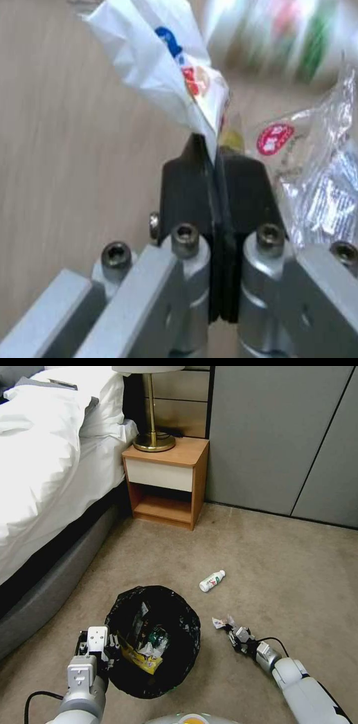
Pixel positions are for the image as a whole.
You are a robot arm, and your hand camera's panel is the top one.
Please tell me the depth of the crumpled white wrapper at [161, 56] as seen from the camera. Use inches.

5.1 in

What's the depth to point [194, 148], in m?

0.135 m

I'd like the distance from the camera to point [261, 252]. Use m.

0.097 m

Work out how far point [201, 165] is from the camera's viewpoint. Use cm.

12.9 cm

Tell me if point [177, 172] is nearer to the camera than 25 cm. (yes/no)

yes

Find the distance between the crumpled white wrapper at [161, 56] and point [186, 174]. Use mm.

36 mm

